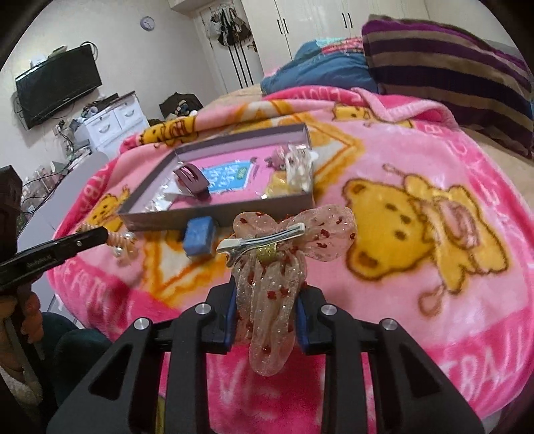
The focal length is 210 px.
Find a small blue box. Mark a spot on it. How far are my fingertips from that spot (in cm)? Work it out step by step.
Where the fingertips would meet: pixel (267, 276), depth ≈ 12.9 cm
Small blue box: pixel (201, 232), depth ≈ 21.2 cm
Ahead = object depth − fingertip depth = 21.2 − 12.9 = 8.3 cm
Right of the fingertips ≈ -7.1 cm
Down from the fingertips ≈ -2.3 cm
Straight-line distance = √(ahead² + right² + down²) = √(8.3² + (-7.1)² + (-2.3)²) = 11.2 cm
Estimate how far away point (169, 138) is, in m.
0.54
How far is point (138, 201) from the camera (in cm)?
32.2
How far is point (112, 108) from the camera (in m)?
1.02
